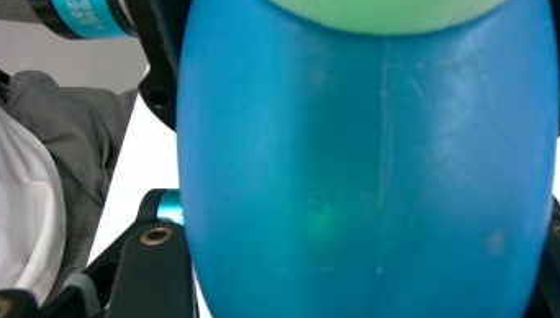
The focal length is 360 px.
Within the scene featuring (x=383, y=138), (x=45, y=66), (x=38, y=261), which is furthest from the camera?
(x=45, y=66)

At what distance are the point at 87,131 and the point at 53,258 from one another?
0.128m

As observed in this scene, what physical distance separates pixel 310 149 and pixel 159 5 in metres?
0.032

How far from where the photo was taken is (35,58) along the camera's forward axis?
4.150 ft

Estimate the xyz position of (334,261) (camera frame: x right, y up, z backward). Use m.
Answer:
(0.007, -0.013, -0.045)

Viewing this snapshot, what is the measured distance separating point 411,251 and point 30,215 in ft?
1.227

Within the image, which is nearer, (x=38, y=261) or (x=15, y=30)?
(x=38, y=261)

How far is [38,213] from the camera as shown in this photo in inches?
13.16

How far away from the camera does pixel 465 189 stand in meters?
0.042

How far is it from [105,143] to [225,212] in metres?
0.394

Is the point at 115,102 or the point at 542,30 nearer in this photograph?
the point at 542,30

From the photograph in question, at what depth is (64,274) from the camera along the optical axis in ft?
1.124

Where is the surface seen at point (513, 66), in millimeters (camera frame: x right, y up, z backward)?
(28, 11, -40)

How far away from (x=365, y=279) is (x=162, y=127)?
0.338 m

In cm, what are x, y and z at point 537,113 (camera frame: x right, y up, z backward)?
(3.2, 0.6, -4.1)

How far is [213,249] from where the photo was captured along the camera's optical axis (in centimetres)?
5.1

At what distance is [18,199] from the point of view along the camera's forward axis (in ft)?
1.072

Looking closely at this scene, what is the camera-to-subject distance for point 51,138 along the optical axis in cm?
37.3

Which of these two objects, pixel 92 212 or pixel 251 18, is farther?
pixel 92 212

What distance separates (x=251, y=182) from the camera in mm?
45

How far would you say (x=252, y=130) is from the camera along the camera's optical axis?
0.044 m

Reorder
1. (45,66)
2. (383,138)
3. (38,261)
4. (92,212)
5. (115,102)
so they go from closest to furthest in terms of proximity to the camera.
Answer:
(383,138) < (38,261) < (92,212) < (115,102) < (45,66)
